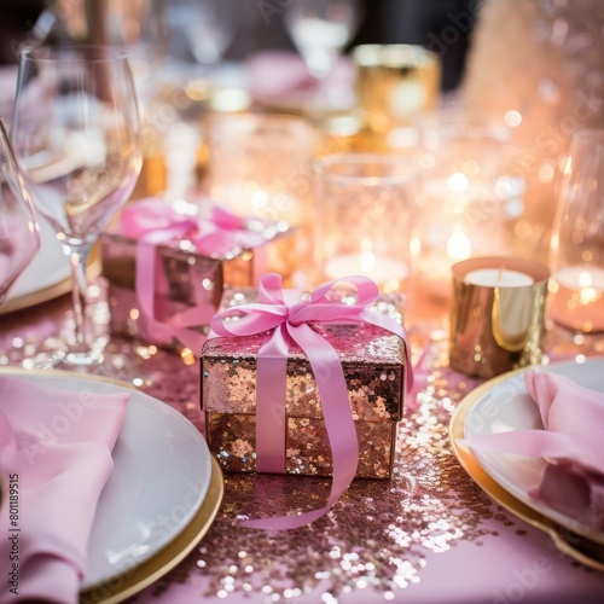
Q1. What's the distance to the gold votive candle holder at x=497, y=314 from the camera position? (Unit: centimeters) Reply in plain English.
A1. Roughly 75 centimeters from the viewpoint.

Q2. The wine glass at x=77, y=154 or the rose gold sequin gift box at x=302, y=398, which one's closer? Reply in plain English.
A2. The rose gold sequin gift box is closest.

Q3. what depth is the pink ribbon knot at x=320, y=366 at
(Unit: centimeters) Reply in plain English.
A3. The camera is 64 centimeters from the pink ribbon knot at x=320, y=366.

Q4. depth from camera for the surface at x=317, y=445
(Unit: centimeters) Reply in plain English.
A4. Roughly 65 centimeters from the viewpoint.

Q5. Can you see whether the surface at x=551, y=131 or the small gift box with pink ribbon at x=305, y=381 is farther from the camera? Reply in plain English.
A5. Farther: the surface at x=551, y=131

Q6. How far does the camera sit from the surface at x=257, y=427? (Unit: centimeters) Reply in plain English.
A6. The depth is 65 centimeters.

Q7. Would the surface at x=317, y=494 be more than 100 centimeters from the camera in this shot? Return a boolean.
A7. False

